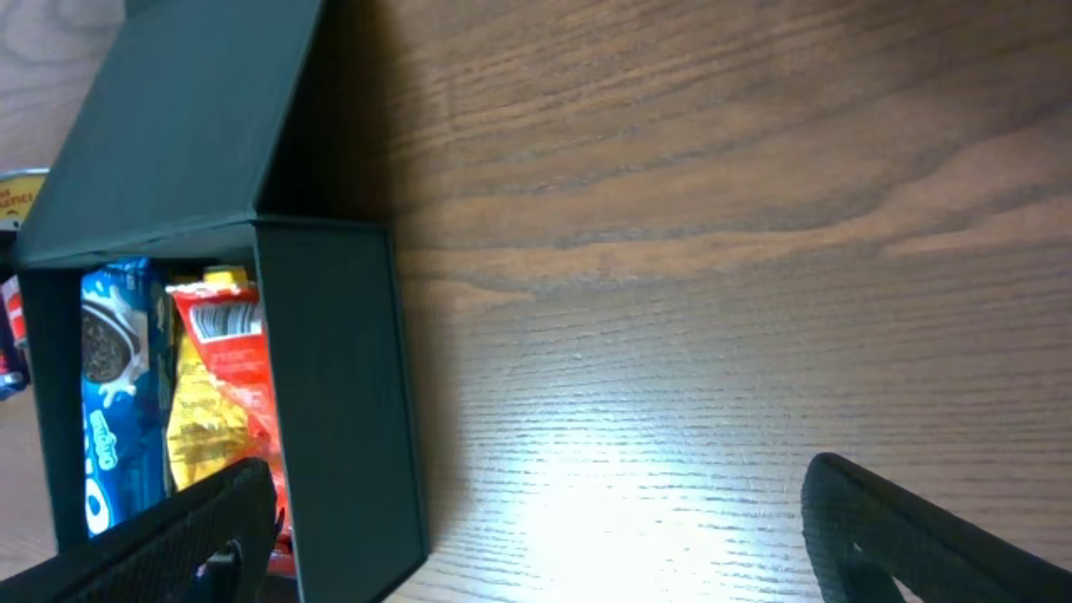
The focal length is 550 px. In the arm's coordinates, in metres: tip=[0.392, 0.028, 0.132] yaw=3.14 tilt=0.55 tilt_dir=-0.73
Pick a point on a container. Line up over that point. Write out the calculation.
Container: at (337, 421)
Going straight down, the gripper lands at: (677, 360)
Error right in the image ~ -0.136 m
Error up in the image ~ -0.029 m
Image right, in the arm's axes = (cos(yaw), sin(yaw)) = (cos(3.14), sin(3.14)) = (-1.000, 0.002)
Image up, in the arm's axes = (-sin(yaw), cos(yaw)) = (-0.002, -1.000)
Move = error right * image right + error up * image up = -0.136 * (-1.000, 0.002) + (-0.029) * (-0.002, -1.000) = (0.136, 0.029) m
Goal = tip + move = (0.392, 0.028) + (0.136, 0.029) = (0.528, 0.057) m
Length of the move = sqrt(0.136**2 + 0.029**2) = 0.139 m
Lined up before the move (within 0.02 m)? 0.139 >= 0.02, so no
